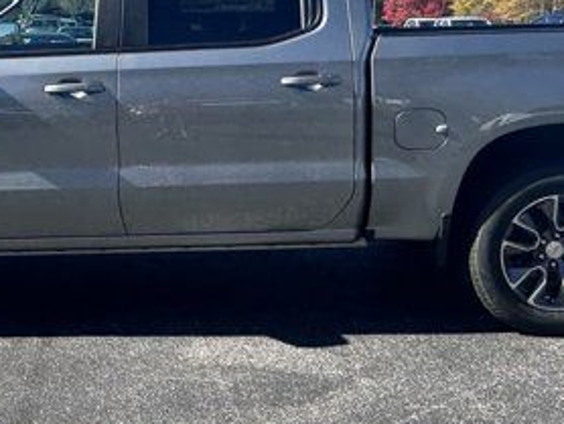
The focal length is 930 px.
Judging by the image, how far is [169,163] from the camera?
4.54 meters

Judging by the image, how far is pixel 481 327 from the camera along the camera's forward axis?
520cm

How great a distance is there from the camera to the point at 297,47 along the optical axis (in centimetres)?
458

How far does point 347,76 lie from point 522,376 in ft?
5.30

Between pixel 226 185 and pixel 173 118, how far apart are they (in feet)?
1.40

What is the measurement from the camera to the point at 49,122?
4399mm

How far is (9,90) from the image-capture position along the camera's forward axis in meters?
4.35

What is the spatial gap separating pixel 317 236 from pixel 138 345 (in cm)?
106

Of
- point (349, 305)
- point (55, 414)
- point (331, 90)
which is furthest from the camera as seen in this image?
point (349, 305)

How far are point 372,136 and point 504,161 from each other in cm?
81

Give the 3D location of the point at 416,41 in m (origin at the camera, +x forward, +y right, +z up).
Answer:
(4.69, 0.67, 0.85)

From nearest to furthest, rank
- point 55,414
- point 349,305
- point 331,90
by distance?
point 55,414 < point 331,90 < point 349,305

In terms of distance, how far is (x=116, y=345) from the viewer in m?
4.70

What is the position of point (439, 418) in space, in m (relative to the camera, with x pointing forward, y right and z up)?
(4.03, 0.64, -0.84)

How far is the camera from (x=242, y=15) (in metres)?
4.63

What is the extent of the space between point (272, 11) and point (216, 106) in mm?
592

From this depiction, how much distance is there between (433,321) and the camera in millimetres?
5263

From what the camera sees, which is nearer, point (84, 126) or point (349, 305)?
point (84, 126)

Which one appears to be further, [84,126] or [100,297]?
[100,297]

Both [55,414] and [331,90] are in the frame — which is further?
[331,90]

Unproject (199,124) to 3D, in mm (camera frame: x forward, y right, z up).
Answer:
(4507, -401, 427)

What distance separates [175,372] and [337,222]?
3.69ft

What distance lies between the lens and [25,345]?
183 inches
